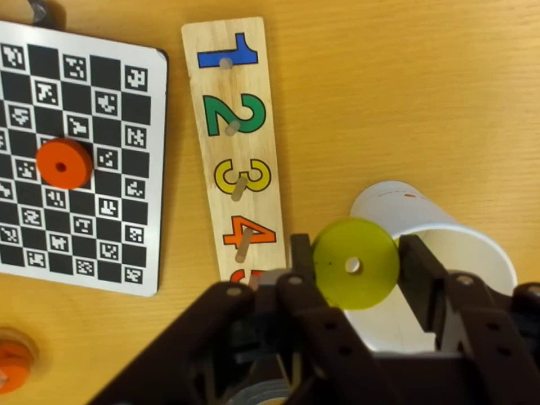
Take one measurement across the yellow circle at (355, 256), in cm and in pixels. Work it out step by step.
Real size ≈ 3.9 cm
Edges: (354, 217), (358, 309)
Size in pixels = sqrt((358 - 354)^2 + (309 - 217)^2) = 92 px
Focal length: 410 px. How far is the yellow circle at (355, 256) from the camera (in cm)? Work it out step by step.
Distance = focal length * real size / size in pixels = 410 * 3.9 / 92 = 17.4 cm
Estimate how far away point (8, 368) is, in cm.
35.9
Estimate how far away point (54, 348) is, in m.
0.384
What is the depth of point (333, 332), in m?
0.095
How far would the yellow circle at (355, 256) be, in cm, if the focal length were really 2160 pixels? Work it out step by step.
Distance = focal length * real size / size in pixels = 2160 * 3.9 / 92 = 91.6 cm
